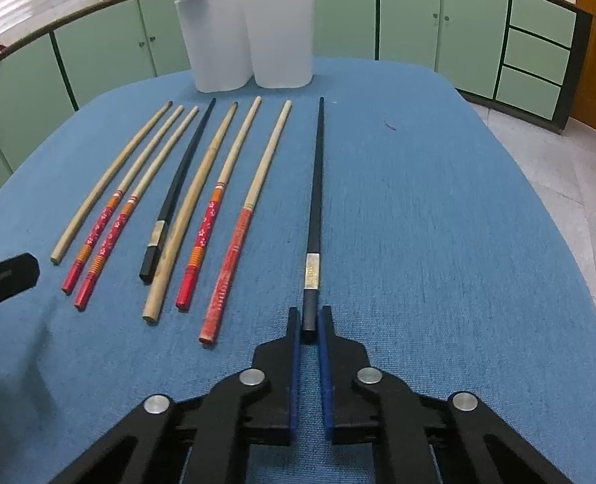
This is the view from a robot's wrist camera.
How far is the red-handled chopstick seen at 243,222 from where the picture was taken in mm? No need to be exact. Reply in plain English.
Maybe 166mm.

Tell me how far into the scene the plain wooden chopstick seen at 99,188 sits, measured from the camera. In mm, please. No need to be exact. Reply in plain English.
Roughly 209mm.

Give me the depth of the surface at 381,199. In mm, please. No need to be exact. Reply in plain English.
Somewhere near 176mm.

Which one is farther, camera-wise: the black chopstick seen at 316,202 or the surface at 113,155? Reply in plain English.
The surface at 113,155 is further away.

Check whether the distance from the camera to the surface at 205,100 exceeds 500mm. True or false?
False

200mm — is the surface at 316,443 closer than that to the camera? True or false?
True

How distant is the surface at 381,199 from the black chopstick seen at 316,202 in mm? No need to be exact. Reply in plain English.
My estimate is 39mm.

is the surface at 418,142 more distant from the lens than the blue table mat seen at 435,247
True or false?
True

